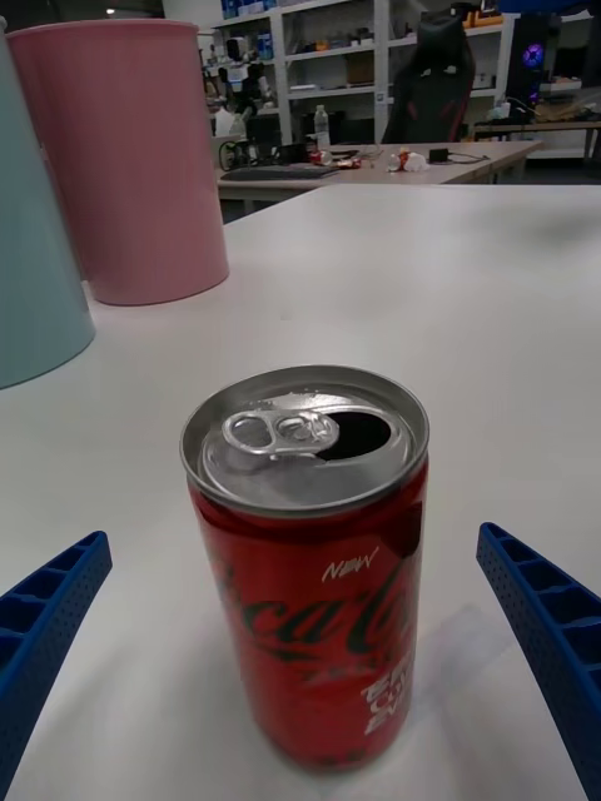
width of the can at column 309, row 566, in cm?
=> 5cm
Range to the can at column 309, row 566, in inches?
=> 4in
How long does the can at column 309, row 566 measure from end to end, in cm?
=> 11cm
